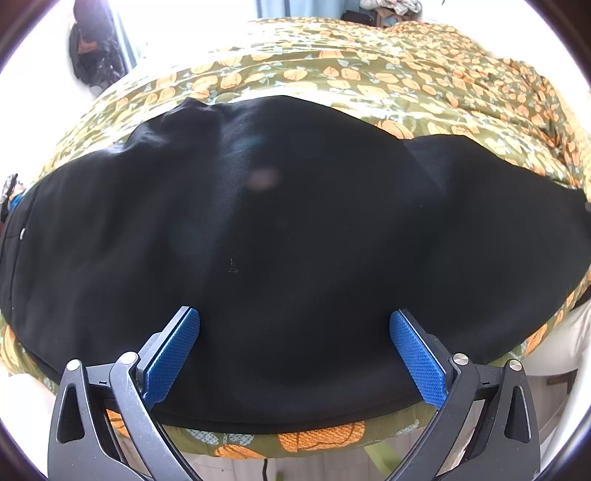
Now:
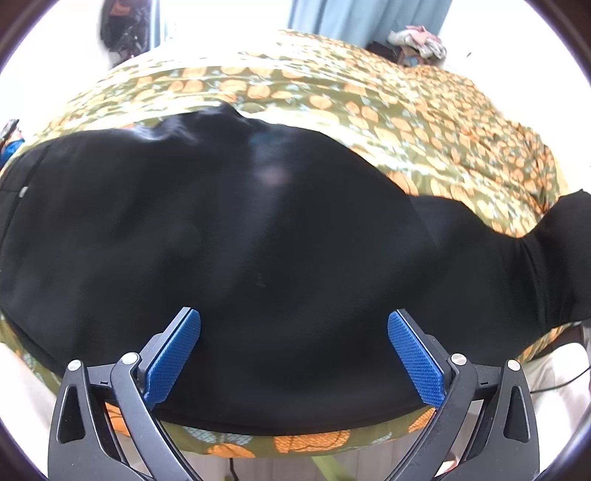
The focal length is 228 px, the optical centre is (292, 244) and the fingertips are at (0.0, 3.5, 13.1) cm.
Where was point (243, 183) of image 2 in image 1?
[215, 169]
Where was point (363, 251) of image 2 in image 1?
[353, 209]
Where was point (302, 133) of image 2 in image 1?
[266, 102]
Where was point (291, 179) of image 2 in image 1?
[266, 152]
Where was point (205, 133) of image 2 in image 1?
[173, 132]
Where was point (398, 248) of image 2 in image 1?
[396, 199]
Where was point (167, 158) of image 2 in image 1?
[138, 166]
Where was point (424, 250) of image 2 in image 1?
[427, 198]
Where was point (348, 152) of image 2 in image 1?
[327, 109]
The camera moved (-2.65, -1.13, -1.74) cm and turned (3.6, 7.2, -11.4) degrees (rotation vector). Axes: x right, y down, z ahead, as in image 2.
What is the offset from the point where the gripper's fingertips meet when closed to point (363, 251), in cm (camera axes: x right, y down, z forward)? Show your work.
Same point in image 1: (353, 209)
Lens distortion: small
With the camera's turn undone = (353, 209) rotated by (-3.6, -7.2, 11.4) degrees = (327, 234)
Disparity in x = 327 − 363 = -36 px
Pixels from centre = 327 − 292 = 35 px
Depth = (focal length × move right − pixels from centre × move ahead) / disparity = (228 × (-2.65) − 35 × (-1.74)) / (-36) = (-604.2 − (-60.9)) / (-36) = -543.3 / (-36) = 15.1 cm
Right of the camera ≈ 4.9 cm
Down from the camera ≈ 0.4 cm
From the fingertips = (right, down, depth) − fingertips = (4.9, 0.4, 15.1) − (0.0, 3.5, 13.1) = (4.9, -3.1, 2.0) cm
Between the fingers? no
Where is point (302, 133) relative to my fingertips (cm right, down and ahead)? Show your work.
Same point in image 1: (266, 102)
Lens distortion: large, but it mostly cancels out here
With the camera's turn undone = (266, 102) rotated by (-3.6, -7.2, 11.4) degrees = (265, 114)
Disparity in x = 265 − 302 = -37 px
Pixels from centre = 265 − 292 = -27 px
Depth = (focal length × move right − pixels from centre × move ahead) / disparity = (228 × (-2.65) − (-27) × (-1.74)) / (-37) = (-604.2 − 46.98) / (-37) = -651.18 / (-37) = 17.6 cm
Right of the camera ≈ 0.8 cm
Down from the camera ≈ -9.4 cm
From the fingertips = (right, down, depth) − fingertips = (0.8, -9.4, 17.6) − (0.0, 3.5, 13.1) = (0.8, -12.9, 4.5) cm
Between the fingers? no
